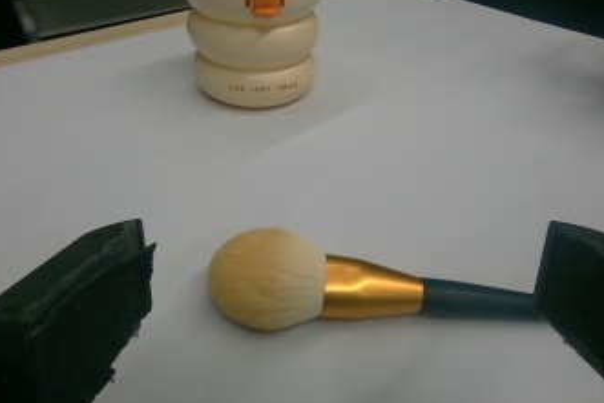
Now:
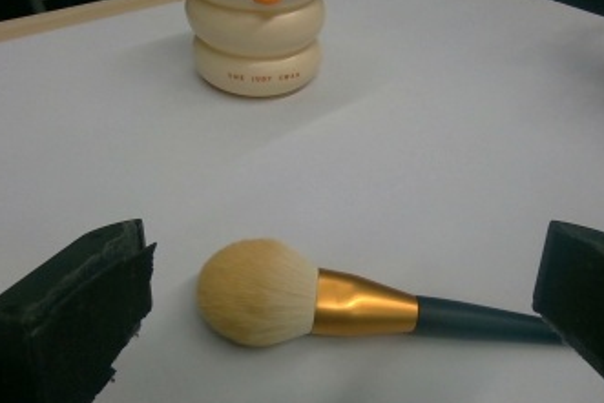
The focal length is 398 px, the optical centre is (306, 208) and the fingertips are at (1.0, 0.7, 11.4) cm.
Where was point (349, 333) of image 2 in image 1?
[357, 315]
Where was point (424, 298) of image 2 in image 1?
[429, 279]
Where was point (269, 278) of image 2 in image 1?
[279, 260]
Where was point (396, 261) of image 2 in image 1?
[399, 251]
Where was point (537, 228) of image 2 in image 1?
[535, 221]
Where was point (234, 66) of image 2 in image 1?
[234, 78]
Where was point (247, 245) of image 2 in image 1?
[256, 233]
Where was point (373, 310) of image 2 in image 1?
[380, 292]
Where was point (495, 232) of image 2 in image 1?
[494, 224]
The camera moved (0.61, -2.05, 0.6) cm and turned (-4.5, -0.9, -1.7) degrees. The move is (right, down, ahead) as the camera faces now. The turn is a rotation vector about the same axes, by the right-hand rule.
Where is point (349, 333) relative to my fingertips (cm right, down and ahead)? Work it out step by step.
In image 1: (357, 315)
Lens distortion: small
Without the rotation = (357, 315) rotated by (4.5, 0.9, 1.7) degrees = (360, 284)
Disparity in y = 284 - 333 = -49 px
Pixels from centre = 284 - 208 = 76 px
Depth = (focal length · move down - pixels from centre · move ahead) / disparity = (398 · (-2.05) - 76 · 0.6) / (-49) = (-815.9 - 45.6) / (-49) = -861.5 / (-49) = 17.6 cm
Right of the camera = (x - centre x) · depth / focal length = (349 - 306) · 17.6 / 398 = 1.9 cm
Down from the camera = (y - centre y) · depth / focal length = (333 - 208) · 17.6 / 398 = 5.5 cm
From the fingertips = (right, down, depth) - fingertips = (1.9, 5.5, 17.6) - (1.0, 0.7, 11.4) = (0.9, 4.8, 6.2) cm
Between the fingers? no
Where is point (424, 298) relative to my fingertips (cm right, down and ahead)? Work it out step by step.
In image 1: (429, 279)
Lens distortion: small
Without the rotation = (429, 279) rotated by (4.5, 0.9, 1.7) degrees = (433, 251)
Disparity in y = 251 - 298 = -47 px
Pixels from centre = 251 - 208 = 43 px
Depth = (focal length · move down - pixels from centre · move ahead) / disparity = (398 · (-2.05) - 43 · 0.6) / (-47) = (-815.9 - 25.8) / (-47) = -841.7 / (-47) = 17.9 cm
Right of the camera = (x - centre x) · depth / focal length = (424 - 306) · 17.9 / 398 = 5.3 cm
Down from the camera = (y - centre y) · depth / focal length = (298 - 208) · 17.9 / 398 = 4.0 cm
From the fingertips = (right, down, depth) - fingertips = (5.3, 4.0, 17.9) - (1.0, 0.7, 11.4) = (4.3, 3.3, 6.5) cm
Between the fingers? no
